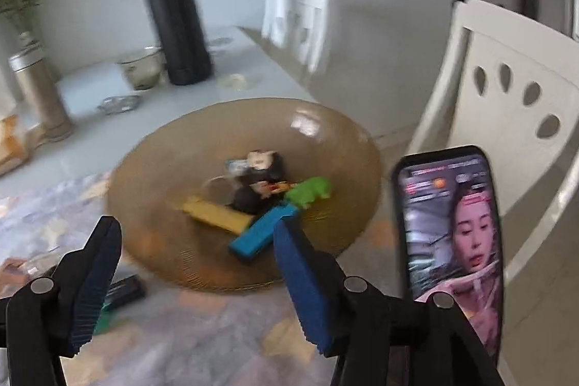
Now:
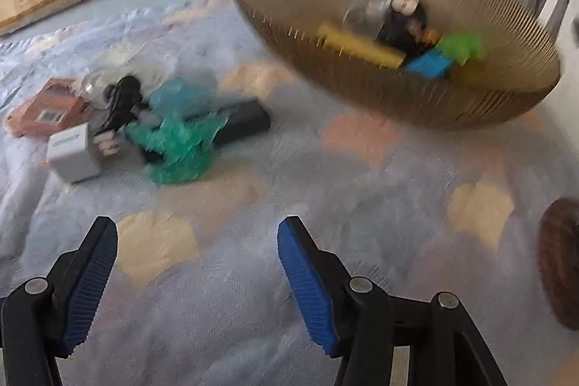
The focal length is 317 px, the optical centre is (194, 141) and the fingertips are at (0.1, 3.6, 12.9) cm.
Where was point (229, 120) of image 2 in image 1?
[118, 294]
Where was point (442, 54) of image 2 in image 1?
[289, 202]
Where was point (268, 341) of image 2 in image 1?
out of view
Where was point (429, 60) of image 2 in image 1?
[274, 214]
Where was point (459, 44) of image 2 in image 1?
[304, 191]
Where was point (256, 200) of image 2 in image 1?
[135, 344]
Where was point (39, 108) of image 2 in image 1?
[3, 283]
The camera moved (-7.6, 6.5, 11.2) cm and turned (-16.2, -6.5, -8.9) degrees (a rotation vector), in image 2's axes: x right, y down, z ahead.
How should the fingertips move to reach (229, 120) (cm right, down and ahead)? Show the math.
Match in image 1: (118, 294)
Lens distortion: too large to triangulate
Depth by eye ≈ 18.9 cm
Right of the camera = (x - centre x) × depth / focal length = (229 - 194) × 18.9 / 317 = 2.1 cm
Down from the camera = (y - centre y) × depth / focal length = (120 - 141) × 18.9 / 317 = -1.3 cm
From the fingertips = (right, down, depth) - fingertips = (2.1, -1.3, 18.9) - (0.1, 3.6, 12.9) = (2.0, -4.9, 6.0) cm
Between the fingers? no
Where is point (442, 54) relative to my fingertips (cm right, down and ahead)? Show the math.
Match in image 1: (289, 202)
Lens distortion: too large to triangulate
Depth by eye ≈ 19.1 cm
Right of the camera ≈ 20.1 cm
Down from the camera ≈ -7.1 cm
From the fingertips = (right, down, depth) - fingertips = (20.1, -7.1, 19.1) - (0.1, 3.6, 12.9) = (20.0, -10.7, 6.2) cm
Between the fingers? no
